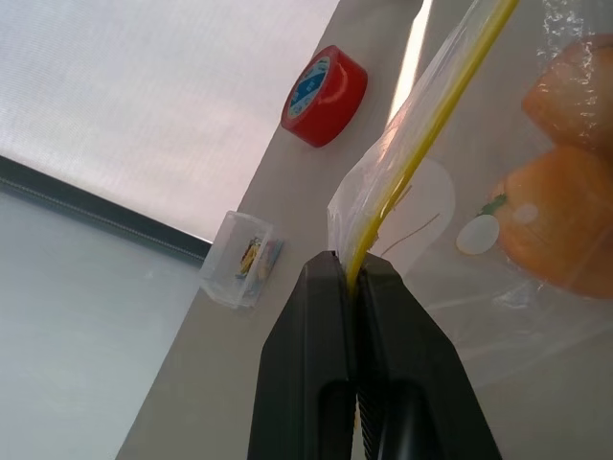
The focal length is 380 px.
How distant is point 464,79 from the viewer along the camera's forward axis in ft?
0.24

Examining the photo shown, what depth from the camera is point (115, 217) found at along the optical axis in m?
0.76

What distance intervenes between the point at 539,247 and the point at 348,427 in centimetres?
14.1

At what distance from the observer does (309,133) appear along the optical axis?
1.437 ft

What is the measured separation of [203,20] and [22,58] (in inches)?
12.61

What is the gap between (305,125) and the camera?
429mm

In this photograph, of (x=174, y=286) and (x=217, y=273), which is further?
(x=174, y=286)

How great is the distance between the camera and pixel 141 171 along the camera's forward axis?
2.494 ft

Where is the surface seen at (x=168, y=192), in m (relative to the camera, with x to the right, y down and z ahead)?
(-0.290, -0.089, 0.794)

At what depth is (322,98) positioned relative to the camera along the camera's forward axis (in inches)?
16.02

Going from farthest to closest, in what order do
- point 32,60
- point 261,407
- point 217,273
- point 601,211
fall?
1. point 32,60
2. point 217,273
3. point 601,211
4. point 261,407

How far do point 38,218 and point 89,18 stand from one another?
38.0 cm

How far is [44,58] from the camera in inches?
25.55

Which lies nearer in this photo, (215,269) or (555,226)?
(555,226)

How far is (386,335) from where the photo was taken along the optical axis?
0.214ft

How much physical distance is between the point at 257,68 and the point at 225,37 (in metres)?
0.08

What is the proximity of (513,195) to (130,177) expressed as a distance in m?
0.74

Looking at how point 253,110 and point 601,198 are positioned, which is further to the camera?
point 253,110

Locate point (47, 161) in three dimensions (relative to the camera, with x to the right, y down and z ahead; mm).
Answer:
(-487, -138, 700)

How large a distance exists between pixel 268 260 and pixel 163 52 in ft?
1.71

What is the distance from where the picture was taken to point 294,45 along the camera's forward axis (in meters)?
0.79

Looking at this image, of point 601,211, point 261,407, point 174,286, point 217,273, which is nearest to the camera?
point 261,407

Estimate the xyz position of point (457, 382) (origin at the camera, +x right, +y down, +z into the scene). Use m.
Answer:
(0.025, 0.024, 0.061)
